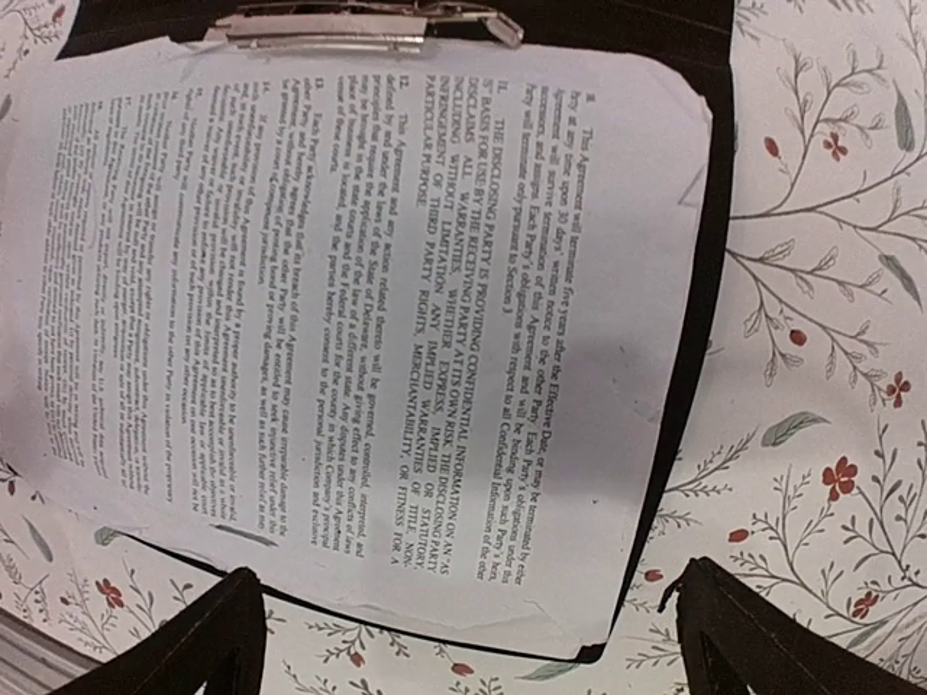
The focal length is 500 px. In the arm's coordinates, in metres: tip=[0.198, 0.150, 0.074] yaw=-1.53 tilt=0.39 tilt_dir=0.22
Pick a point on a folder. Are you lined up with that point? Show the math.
Folder: pixel (688, 364)
Where the gripper would land: (485, 494)
Offset right in the picture: about 0.069 m
Offset up in the picture: about 0.040 m
Picture right, in the arm's axes = (cos(yaw), sin(yaw)) = (cos(-1.53), sin(-1.53)) = (0.041, -0.999)
Picture up, in the arm's axes = (-sin(yaw), cos(yaw)) = (0.999, 0.041)
Move = offset right * picture right + offset up * picture up = 0.069 * (0.041, -0.999) + 0.040 * (0.999, 0.041) = (0.043, -0.067) m
New position = tip + move = (0.198, 0.150) + (0.043, -0.067) = (0.241, 0.083) m
Distance to move = sqrt(0.043^2 + (-0.067)^2) = 0.080 m
Lined up (within 0.02 m)? 0.080 >= 0.02, so no
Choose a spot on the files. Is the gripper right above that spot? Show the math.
Files: pixel (378, 290)
Where the gripper would land: (485, 494)
Offset right in the picture: about -0.031 m
Offset up in the picture: about 0.066 m
Picture right, in the arm's axes = (cos(yaw), sin(yaw)) = (cos(-1.53), sin(-1.53)) = (0.041, -0.999)
Picture up, in the arm's axes = (-sin(yaw), cos(yaw)) = (0.999, 0.041)
Move = offset right * picture right + offset up * picture up = -0.031 * (0.041, -0.999) + 0.066 * (0.999, 0.041) = (0.065, 0.034) m
New position = tip + move = (0.198, 0.150) + (0.065, 0.034) = (0.263, 0.184) m
Distance to move = sqrt(0.065^2 + 0.034^2) = 0.073 m
Lined up (within 0.02 m)? 0.073 >= 0.02, so no
